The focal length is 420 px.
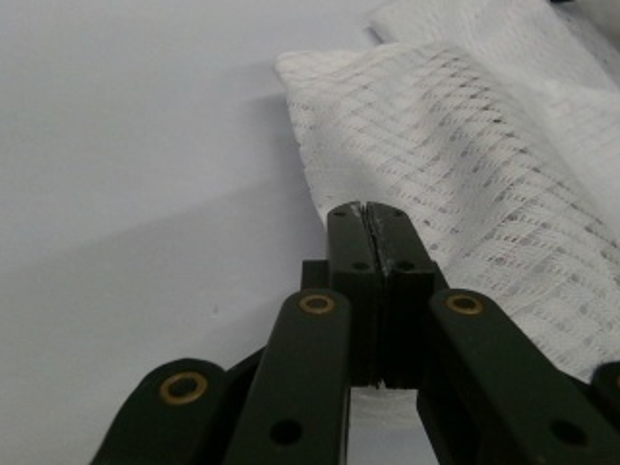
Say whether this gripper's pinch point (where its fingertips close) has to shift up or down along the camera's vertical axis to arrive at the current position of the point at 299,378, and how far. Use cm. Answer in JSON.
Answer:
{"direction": "down", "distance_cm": 1.8}

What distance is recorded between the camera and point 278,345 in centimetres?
6.4

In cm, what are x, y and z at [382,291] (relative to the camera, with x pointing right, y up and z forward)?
(1.4, -1.2, 8.2)

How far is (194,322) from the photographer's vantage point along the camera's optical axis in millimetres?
119

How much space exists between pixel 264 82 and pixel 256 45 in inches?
0.69

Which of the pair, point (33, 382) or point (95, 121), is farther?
point (95, 121)

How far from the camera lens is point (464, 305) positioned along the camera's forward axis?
2.92 inches

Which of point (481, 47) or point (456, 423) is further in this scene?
point (481, 47)

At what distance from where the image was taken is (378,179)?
0.447 ft

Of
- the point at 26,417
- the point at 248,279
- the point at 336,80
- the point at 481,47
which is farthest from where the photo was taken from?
the point at 481,47

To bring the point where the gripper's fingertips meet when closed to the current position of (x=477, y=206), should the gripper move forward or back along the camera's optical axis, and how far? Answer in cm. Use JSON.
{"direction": "forward", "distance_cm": 2.5}

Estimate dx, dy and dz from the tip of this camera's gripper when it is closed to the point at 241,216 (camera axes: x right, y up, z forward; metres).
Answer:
(-0.035, 0.007, 0.024)

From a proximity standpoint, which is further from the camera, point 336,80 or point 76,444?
point 336,80

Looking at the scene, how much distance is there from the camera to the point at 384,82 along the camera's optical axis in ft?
0.537

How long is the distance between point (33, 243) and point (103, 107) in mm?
48

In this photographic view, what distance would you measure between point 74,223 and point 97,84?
48mm

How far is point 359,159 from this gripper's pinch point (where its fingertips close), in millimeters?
38

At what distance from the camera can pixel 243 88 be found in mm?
154

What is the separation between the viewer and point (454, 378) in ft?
0.210

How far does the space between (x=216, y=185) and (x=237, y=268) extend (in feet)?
0.094

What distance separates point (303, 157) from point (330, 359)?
93 mm

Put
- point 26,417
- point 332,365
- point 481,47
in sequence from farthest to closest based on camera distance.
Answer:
point 481,47
point 26,417
point 332,365

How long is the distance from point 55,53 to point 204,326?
3.92 inches

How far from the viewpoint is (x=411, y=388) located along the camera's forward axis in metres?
0.083

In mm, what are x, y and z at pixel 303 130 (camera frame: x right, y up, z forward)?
(-2, 35, 147)

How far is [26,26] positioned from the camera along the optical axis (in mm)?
136

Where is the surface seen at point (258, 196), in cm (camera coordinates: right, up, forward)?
(-1.7, 1.2, 14.0)
